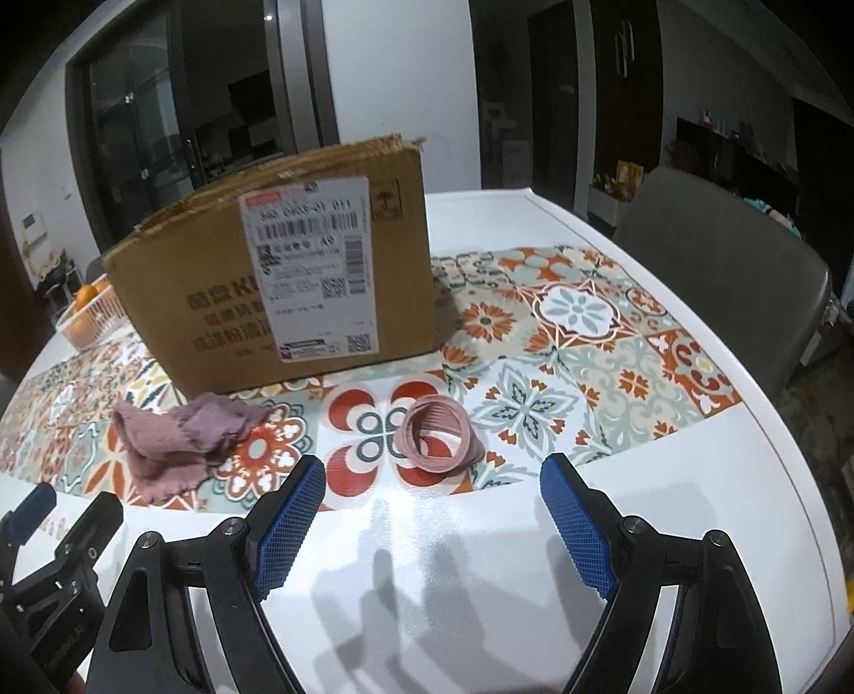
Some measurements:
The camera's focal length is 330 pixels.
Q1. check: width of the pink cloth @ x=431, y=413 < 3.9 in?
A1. Yes.

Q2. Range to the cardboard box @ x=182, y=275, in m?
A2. I'd say 0.159 m.

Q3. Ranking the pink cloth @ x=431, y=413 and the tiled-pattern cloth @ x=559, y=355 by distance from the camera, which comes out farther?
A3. It's the tiled-pattern cloth.

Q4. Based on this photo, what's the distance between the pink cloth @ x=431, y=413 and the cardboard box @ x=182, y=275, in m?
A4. Around 0.185 m.

